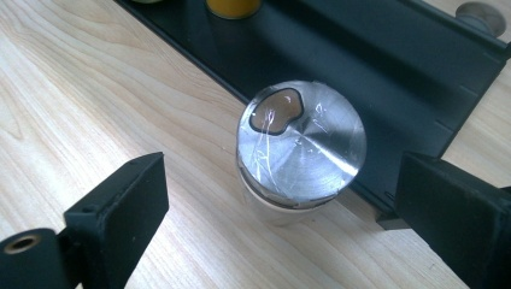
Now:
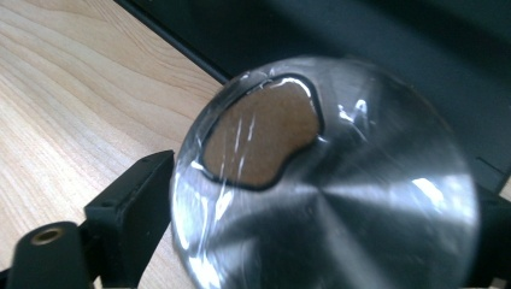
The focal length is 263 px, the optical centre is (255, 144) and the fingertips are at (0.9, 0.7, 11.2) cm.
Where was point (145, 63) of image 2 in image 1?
[181, 83]
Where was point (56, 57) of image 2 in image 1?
[115, 76]
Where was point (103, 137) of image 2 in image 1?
[149, 134]
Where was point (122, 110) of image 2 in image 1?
[164, 115]
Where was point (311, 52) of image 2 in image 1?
[300, 78]
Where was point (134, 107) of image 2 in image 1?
[173, 114]
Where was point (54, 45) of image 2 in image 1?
[114, 67]
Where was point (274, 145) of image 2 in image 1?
[282, 117]
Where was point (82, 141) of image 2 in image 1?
[134, 136]
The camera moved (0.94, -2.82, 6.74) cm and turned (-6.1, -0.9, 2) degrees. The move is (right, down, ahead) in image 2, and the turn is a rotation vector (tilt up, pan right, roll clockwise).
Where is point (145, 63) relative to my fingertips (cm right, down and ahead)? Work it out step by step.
In image 1: (181, 83)
Lens distortion: small
Corrected for the turn = (181, 83) rotated by (6.1, 0.9, -2) degrees = (181, 56)
Parallax in x = 181 − 145 = 36 px
Pixels from centre = 181 − 255 = -74 px
Depth = (focal length × move right − pixels from centre × move ahead) / parallax = (263 × 0.94 − (-74) × 6.74) / 36 = (247.22 − (-498.76)) / 36 = 745.98 / 36 = 20.7 cm
Right of the camera = (x − centre x) × depth / focal length = (145 − 255) × 20.7 / 263 = -8.7 cm
Down from the camera = (y − centre y) × depth / focal length = (63 − 144) × 20.7 / 263 = -6.4 cm
From the fingertips = (right, down, depth) − fingertips = (-8.7, -6.4, 20.7) − (0.9, 0.7, 11.2) = (-9.6, -7.1, 9.5) cm
Would closing now pinch that exact spot? no
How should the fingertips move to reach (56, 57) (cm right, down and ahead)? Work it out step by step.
In image 1: (115, 76)
Lens distortion: small
Corrected for the turn = (115, 76) rotated by (6.1, 0.9, -2) degrees = (113, 51)
Parallax in x = 113 − 56 = 57 px
Pixels from centre = 113 − 255 = -142 px
Depth = (focal length × move right − pixels from centre × move ahead) / parallax = (263 × 0.94 − (-142) × 6.74) / 57 = (247.22 − (-957.08)) / 57 = 1204.3 / 57 = 21.1 cm
Right of the camera ≈ -16.2 cm
Down from the camera ≈ -7.1 cm
From the fingertips = (right, down, depth) − fingertips = (-16.2, -7.1, 21.1) − (0.9, 0.7, 11.2) = (-17.1, -7.8, 9.9) cm
Would closing now pinch that exact spot? no
